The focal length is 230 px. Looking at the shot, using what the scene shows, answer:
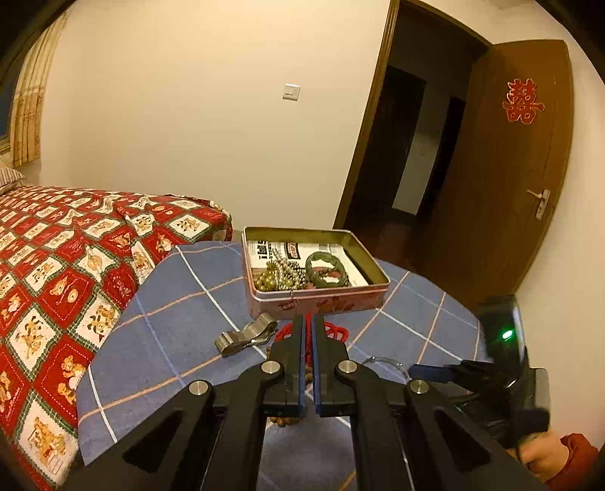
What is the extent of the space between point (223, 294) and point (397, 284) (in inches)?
11.56

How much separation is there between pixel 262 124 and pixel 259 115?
0.196 ft

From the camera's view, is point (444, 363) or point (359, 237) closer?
point (444, 363)

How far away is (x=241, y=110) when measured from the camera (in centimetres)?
111.5

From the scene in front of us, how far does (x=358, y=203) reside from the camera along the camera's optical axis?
2.993m

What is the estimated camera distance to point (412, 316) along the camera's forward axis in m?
0.335

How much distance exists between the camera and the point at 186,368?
19.1 cm

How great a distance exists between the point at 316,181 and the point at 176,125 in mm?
987

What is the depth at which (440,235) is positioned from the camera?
152.7 cm

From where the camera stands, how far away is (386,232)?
8.233ft

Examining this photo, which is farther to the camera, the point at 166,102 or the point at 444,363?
the point at 166,102

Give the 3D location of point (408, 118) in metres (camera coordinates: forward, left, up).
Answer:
(2.413, -1.354, 1.854)

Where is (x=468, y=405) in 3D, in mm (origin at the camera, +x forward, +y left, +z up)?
(116, -123, -109)

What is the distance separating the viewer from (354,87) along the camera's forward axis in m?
1.046

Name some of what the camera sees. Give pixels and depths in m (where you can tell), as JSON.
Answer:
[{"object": "green bangle", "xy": [327, 270]}, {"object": "bed", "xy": [57, 257]}, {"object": "metal watch", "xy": [246, 336], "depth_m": 0.237}, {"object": "red cord", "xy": [309, 342]}, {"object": "round table", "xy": [182, 325], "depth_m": 0.230}, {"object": "thin silver hoop", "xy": [384, 361]}]

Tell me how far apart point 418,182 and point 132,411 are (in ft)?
11.376

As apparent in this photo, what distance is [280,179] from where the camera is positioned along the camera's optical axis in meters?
1.347

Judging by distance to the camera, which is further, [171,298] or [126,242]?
[126,242]
